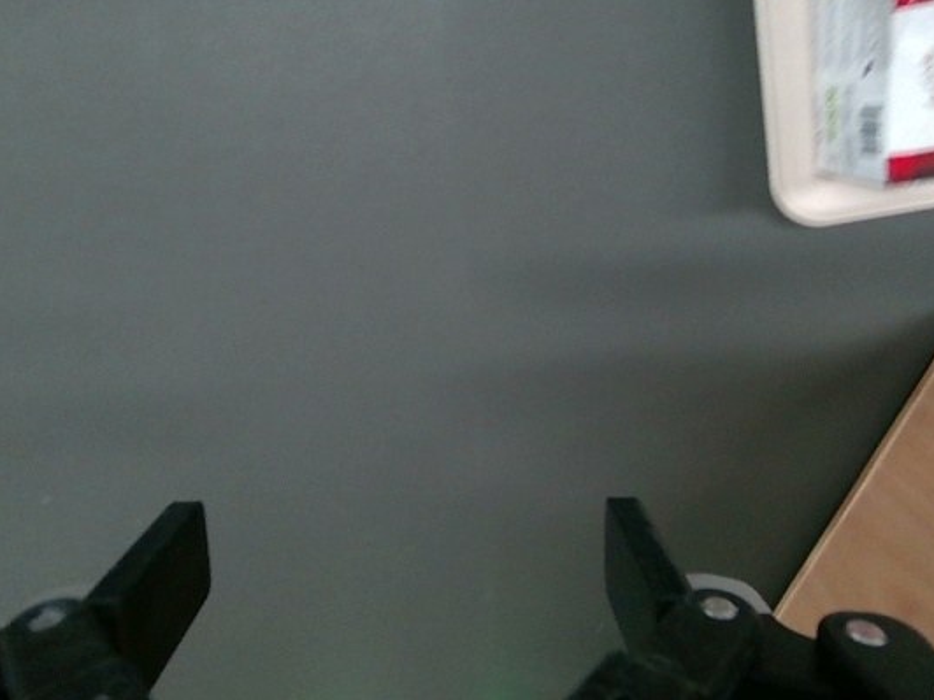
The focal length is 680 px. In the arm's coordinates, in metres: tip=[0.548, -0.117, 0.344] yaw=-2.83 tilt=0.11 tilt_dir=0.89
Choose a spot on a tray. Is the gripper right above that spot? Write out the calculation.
Tray: pixel (787, 121)
Where the gripper would land: (475, 253)
Offset right in the image ≈ 0.208 m
Offset up in the image ≈ 0.092 m
Image right, in the arm's axes = (cos(yaw), sin(yaw)) = (cos(-2.83), sin(-2.83)) = (-0.952, -0.307)
Image up, in the arm's axes = (-sin(yaw), cos(yaw)) = (0.307, -0.952)
Move = offset right × image right + offset up × image up = 0.208 × (-0.952, -0.307) + 0.092 × (0.307, -0.952) = (-0.170, -0.151) m
Target = tip + move = (0.548, -0.117) + (-0.170, -0.151) = (0.378, -0.268) m
Length of the move = √((-0.170)² + (-0.151)²) = 0.227 m
Lined up (within 0.02 m)? 0.227 ≥ 0.02, so no
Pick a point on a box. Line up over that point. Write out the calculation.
Box: pixel (908, 16)
Where the gripper would land: (475, 253)
Offset right in the image ≈ 0.231 m
Offset up in the image ≈ 0.143 m
Image right, in the arm's axes = (cos(yaw), sin(yaw)) = (cos(-2.83), sin(-2.83)) = (-0.952, -0.307)
Image up, in the arm's axes = (-sin(yaw), cos(yaw)) = (0.307, -0.952)
Move = offset right × image right + offset up × image up = 0.231 × (-0.952, -0.307) + 0.143 × (0.307, -0.952) = (-0.176, -0.207) m
Target = tip + move = (0.548, -0.117) + (-0.176, -0.207) = (0.372, -0.324) m
Length of the move = √((-0.176)² + (-0.207)²) = 0.272 m
Lined up to begin with (within 0.02 m)? 0.272 ≥ 0.02, so no
